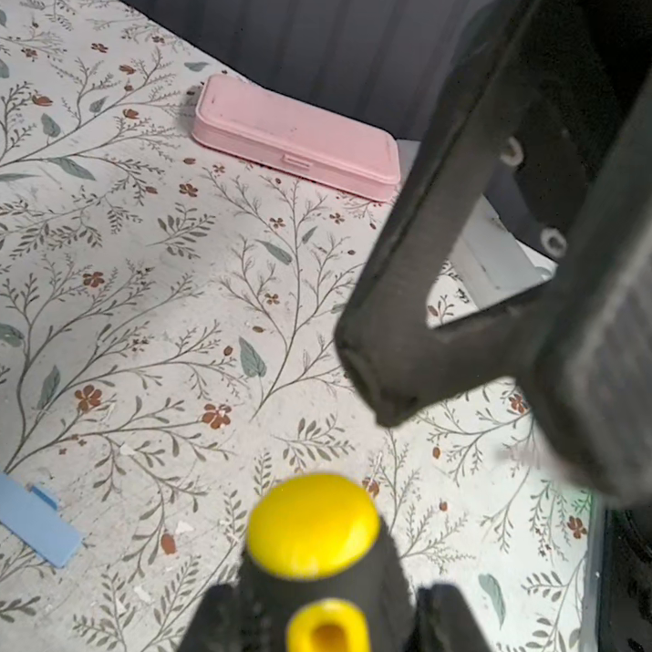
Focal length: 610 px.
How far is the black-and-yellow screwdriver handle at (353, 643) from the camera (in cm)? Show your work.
Actual span ≈ 2.0 cm
Edges: (242, 649), (415, 641)
Span in the image = sqrt((415 - 242)^2 + (649 - 641)^2) = 173 px
Distance = focal length * actual span / span in the image = 610 * 2.0 / 173 = 7.1 cm
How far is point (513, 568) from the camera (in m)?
0.368
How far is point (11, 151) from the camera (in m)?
0.468
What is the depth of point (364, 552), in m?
0.073
